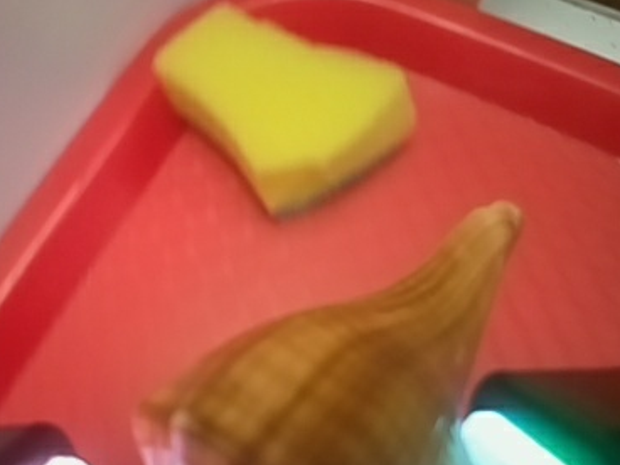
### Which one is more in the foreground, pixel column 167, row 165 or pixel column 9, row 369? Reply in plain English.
Pixel column 9, row 369 sits closer.

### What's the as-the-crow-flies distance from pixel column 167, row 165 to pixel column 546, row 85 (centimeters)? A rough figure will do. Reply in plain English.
roughly 11cm

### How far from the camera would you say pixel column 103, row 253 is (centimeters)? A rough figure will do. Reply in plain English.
Close to 15cm.

